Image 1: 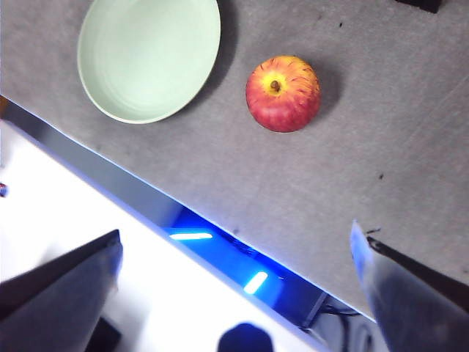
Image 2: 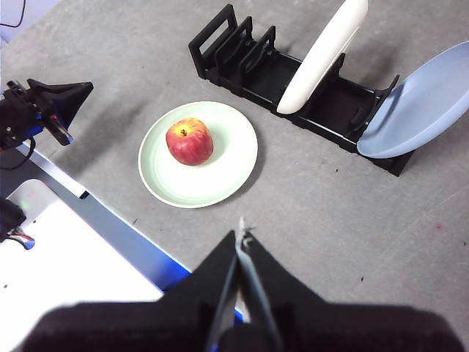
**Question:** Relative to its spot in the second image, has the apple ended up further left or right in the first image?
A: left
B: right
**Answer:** B

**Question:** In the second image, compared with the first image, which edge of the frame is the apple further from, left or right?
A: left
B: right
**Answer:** B

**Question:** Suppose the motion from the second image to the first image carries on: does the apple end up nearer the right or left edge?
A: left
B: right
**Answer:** B

